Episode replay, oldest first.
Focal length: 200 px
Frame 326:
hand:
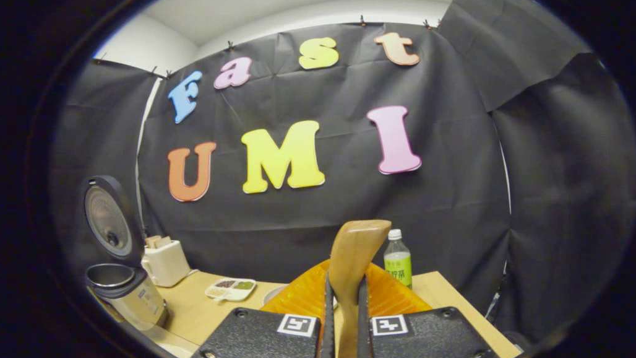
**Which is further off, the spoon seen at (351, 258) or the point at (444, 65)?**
The point at (444, 65)

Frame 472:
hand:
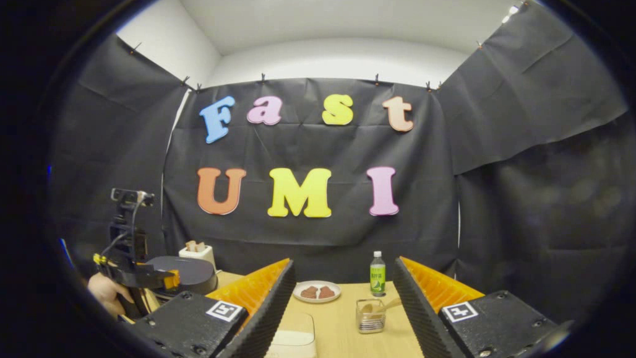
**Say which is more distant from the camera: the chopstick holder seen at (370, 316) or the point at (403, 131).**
The point at (403, 131)

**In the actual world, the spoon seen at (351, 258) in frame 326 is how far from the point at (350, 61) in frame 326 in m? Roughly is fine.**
1.01 m

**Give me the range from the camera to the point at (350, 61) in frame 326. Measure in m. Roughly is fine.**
0.81 m

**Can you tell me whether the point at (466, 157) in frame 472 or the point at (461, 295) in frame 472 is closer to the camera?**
The point at (461, 295) in frame 472

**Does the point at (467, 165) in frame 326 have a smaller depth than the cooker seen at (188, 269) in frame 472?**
No

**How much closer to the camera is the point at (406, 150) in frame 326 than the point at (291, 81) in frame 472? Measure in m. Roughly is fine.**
0.60 m

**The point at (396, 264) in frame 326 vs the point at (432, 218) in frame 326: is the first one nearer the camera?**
Yes

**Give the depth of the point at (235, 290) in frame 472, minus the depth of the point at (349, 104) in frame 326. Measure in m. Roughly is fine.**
-0.69 m

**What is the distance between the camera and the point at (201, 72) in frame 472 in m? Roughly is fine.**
1.57 m

